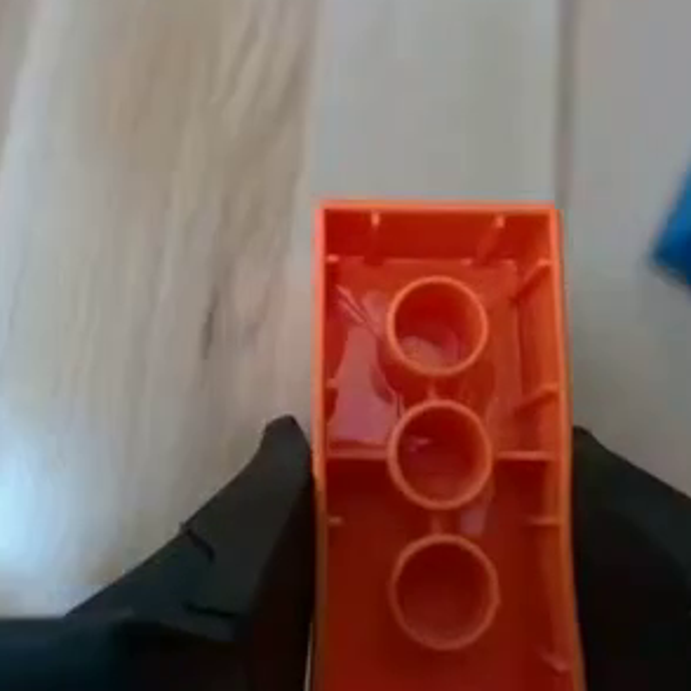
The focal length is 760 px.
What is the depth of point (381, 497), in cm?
9.1
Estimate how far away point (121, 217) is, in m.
0.107
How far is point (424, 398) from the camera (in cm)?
9.3
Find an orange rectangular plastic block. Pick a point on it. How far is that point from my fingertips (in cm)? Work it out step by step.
Where the fingertips would meet: pixel (425, 471), depth ≈ 11.0 cm
Orange rectangular plastic block: pixel (450, 652), depth ≈ 8.7 cm
Forward = object depth - fingertip depth = 8.7 - 11.0 = -2.3 cm
Right of the fingertips ≈ 0.1 cm
Down from the fingertips ≈ 1.7 cm
Total distance = √(forward² + right² + down²) = √((-2.3)² + 0.1² + 1.7²) = 2.9 cm
